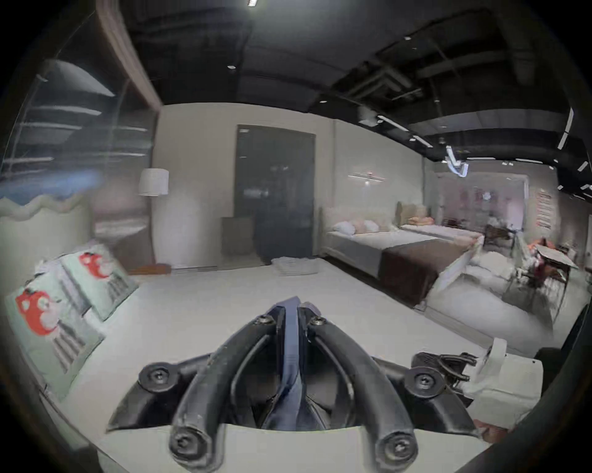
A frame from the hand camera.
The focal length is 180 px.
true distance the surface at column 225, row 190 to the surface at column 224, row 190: 0.03 m
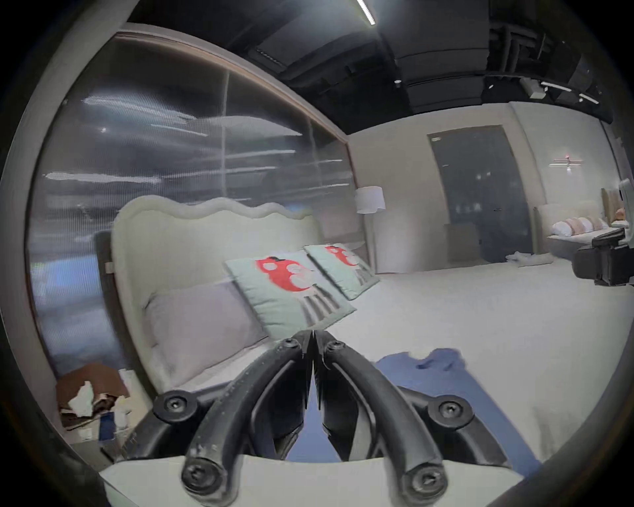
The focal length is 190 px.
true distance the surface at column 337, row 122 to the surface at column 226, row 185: 3.09 m
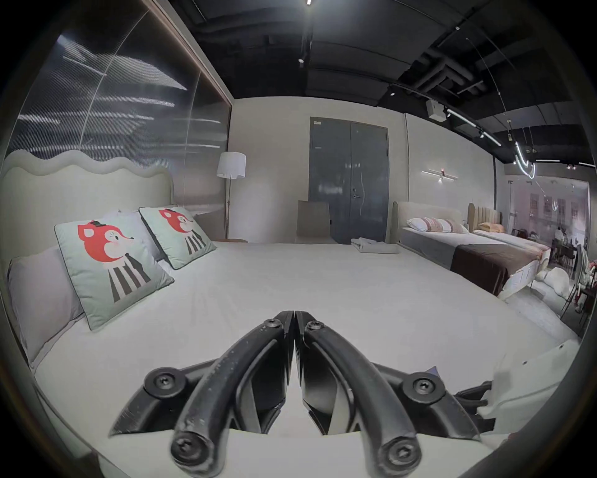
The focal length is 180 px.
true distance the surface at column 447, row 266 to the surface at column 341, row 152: 2.33 m
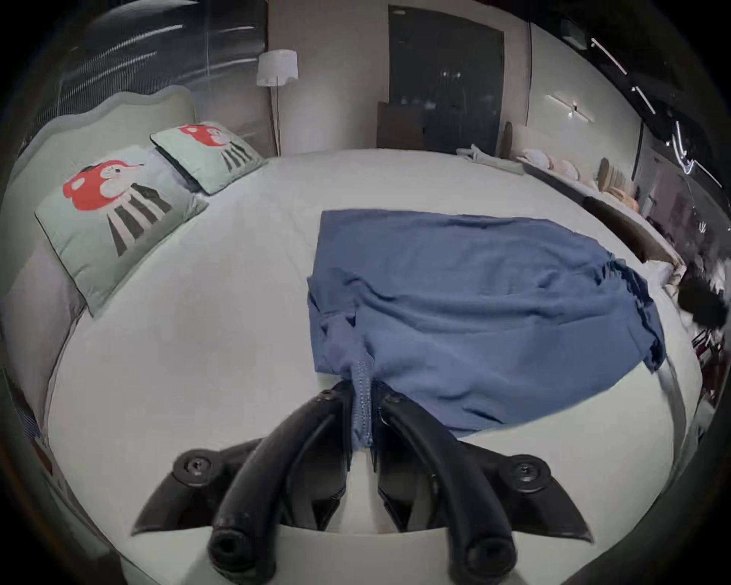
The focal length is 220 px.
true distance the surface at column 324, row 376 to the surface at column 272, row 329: 0.07 m
